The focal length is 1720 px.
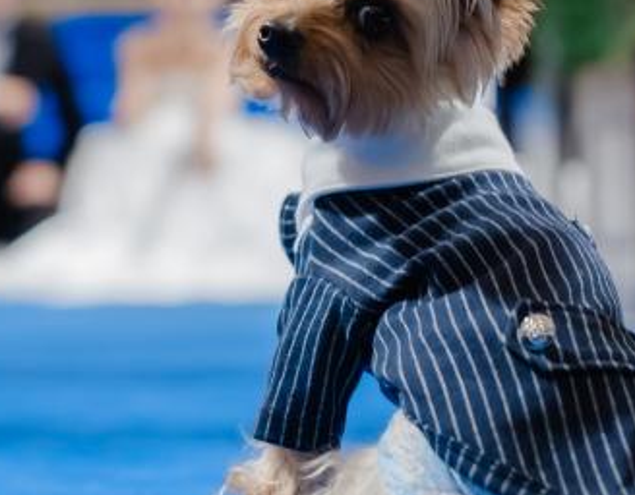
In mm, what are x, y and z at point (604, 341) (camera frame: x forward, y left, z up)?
(1720, -282, -92)

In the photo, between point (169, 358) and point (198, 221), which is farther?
point (198, 221)

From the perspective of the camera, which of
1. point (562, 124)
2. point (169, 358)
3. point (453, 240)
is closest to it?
point (453, 240)

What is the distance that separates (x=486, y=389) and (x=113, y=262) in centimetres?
630

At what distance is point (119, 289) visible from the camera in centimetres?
766

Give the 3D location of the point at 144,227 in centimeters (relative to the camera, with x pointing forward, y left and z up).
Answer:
(803, 81, 9)

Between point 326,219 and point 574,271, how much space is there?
10.9 inches

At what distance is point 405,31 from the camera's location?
1794 millimetres

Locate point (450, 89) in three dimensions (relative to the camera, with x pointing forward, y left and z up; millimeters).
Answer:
(1855, -142, 169)

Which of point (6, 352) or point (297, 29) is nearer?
point (297, 29)

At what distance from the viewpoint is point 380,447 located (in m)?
1.82

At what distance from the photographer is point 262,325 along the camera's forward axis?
18.8 feet

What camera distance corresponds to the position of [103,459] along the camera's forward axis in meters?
2.86

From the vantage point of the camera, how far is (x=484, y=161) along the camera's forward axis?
6.10 feet

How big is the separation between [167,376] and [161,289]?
3542 mm

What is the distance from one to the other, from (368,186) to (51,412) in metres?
1.82

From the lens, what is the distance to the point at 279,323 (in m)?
1.95

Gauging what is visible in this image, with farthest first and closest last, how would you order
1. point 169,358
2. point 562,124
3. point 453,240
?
point 562,124 > point 169,358 > point 453,240

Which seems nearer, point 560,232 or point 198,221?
point 560,232

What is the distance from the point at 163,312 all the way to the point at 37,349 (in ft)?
4.68

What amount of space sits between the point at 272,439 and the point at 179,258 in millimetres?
6088

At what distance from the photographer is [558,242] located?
1.77m

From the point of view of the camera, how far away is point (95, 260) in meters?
7.91
